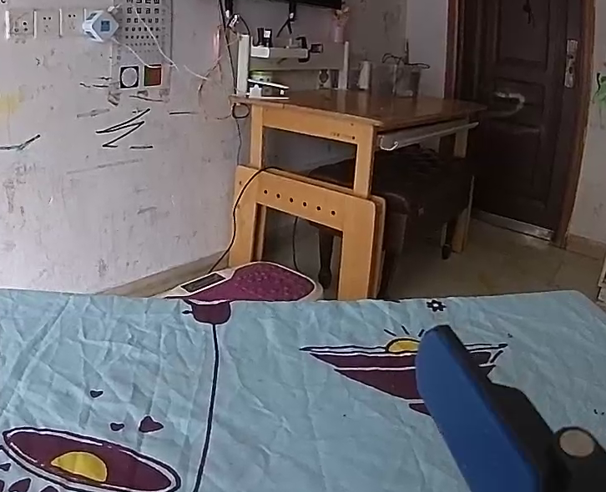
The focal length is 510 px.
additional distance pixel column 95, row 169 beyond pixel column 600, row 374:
1.21 metres.
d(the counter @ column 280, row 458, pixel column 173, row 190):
1.68 metres.
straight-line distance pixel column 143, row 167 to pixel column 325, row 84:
1.10 metres.
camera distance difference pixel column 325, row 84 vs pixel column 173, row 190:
0.57 metres.
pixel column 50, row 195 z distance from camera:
1.47 metres.
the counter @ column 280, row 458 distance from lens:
0.28 metres.
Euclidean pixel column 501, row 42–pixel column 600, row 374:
2.82 metres.
